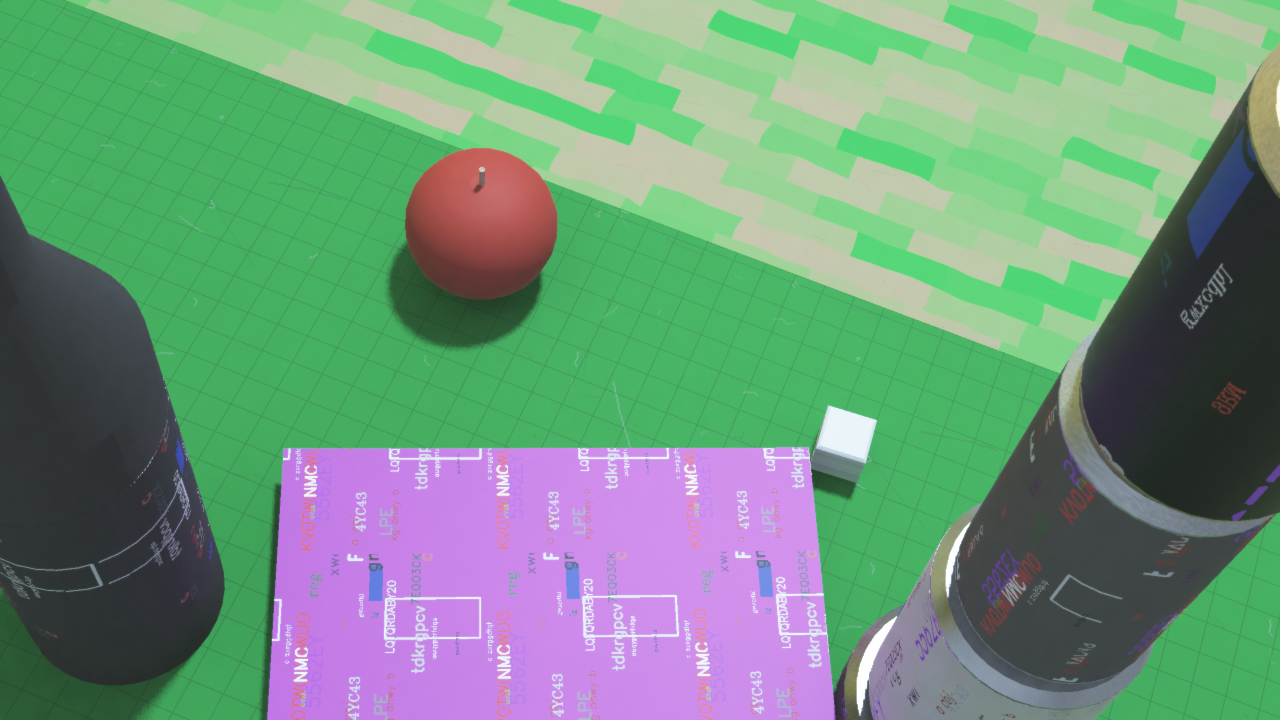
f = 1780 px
Prompt: Find the depth of the cube at (843, 444). I need it in cm. No need to be exact. Write numbers in words.
Response: seventy-three centimetres

Prompt: Find the depth of the surface at (908, 657). I need it in cm. No need to be exact. Write numbers in words.
Response: sixty centimetres

Prompt: Find the depth of the surface at (928, 717). I need it in cm. No need to be exact. Write numbers in words.
Response: sixty centimetres

Prompt: Find the depth of the surface at (147, 230). I need it in cm. No need to be exact. Write numbers in words.
Response: seventy-seven centimetres

Prompt: Find the depth of the surface at (288, 613). I need it in cm. No need to be exact. Write numbers in words.
Response: sixty-seven centimetres

Prompt: Find the depth of the surface at (682, 719). I need it in cm. No need to be exact. Write numbers in words.
Response: sixty-seven centimetres

